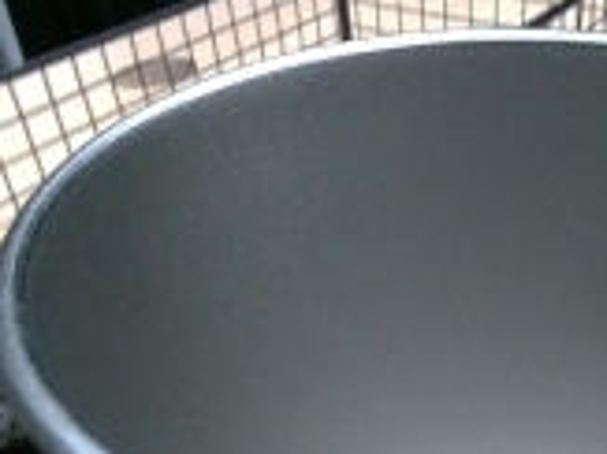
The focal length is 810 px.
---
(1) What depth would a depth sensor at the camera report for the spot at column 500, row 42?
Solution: The z-distance from the camera to the spot at column 500, row 42 is 11.3 centimeters.
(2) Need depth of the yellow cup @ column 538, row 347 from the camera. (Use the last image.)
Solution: The yellow cup @ column 538, row 347 sits 10.8 centimeters from the camera.
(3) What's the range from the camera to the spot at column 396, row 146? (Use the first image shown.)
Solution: The photo places the spot at column 396, row 146 at a depth of 11.3 centimeters.
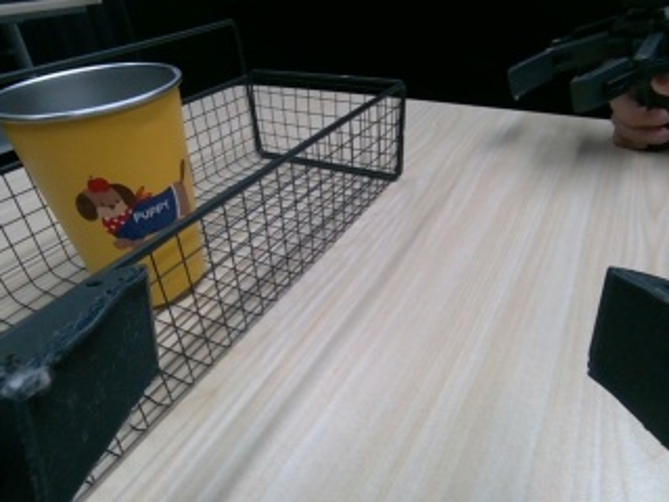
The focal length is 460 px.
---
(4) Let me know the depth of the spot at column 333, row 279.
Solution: The spot at column 333, row 279 lies at roughly 27.1 centimeters from the camera.
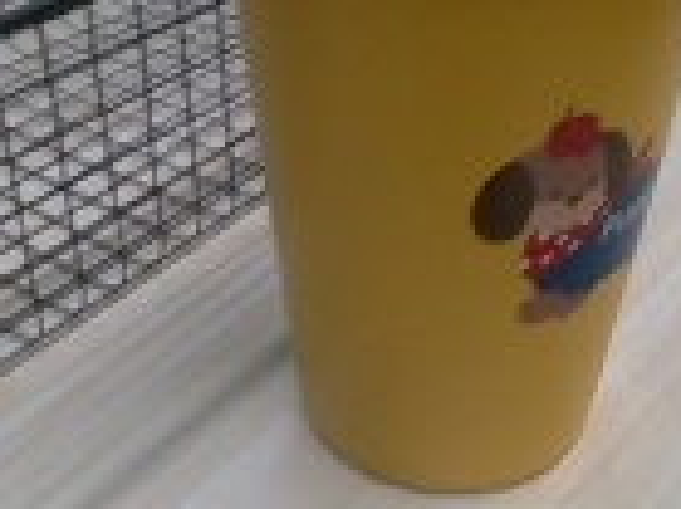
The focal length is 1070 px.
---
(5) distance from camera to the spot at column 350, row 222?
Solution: The camera depth at the spot at column 350, row 222 is 17.0 centimeters.
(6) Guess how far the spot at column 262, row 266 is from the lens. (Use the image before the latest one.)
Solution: The spot at column 262, row 266 sits 28.5 centimeters from the camera.
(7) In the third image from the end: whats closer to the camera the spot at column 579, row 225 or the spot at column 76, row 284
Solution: The spot at column 579, row 225 and the spot at column 76, row 284 differ in depth, and the closer of them is the spot at column 76, row 284.
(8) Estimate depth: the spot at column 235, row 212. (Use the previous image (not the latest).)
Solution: The camera's distance to the spot at column 235, row 212 comes out to 34.5 centimeters.
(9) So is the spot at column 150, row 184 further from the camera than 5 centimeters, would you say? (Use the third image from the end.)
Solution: yes
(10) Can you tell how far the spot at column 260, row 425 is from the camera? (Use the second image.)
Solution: Relative to the camera, the spot at column 260, row 425 sits at a depth of 19.0 centimeters.
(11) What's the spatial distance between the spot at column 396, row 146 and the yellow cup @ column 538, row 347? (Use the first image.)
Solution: The vector from the spot at column 396, row 146 to the yellow cup @ column 538, row 347 has a length of 3.4 centimeters.
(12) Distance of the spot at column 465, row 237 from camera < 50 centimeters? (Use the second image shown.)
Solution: yes
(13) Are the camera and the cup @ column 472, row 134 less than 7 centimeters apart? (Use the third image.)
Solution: no
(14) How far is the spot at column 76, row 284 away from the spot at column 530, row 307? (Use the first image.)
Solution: A straight line from the spot at column 76, row 284 to the spot at column 530, row 307 would be 6.1 centimeters long.
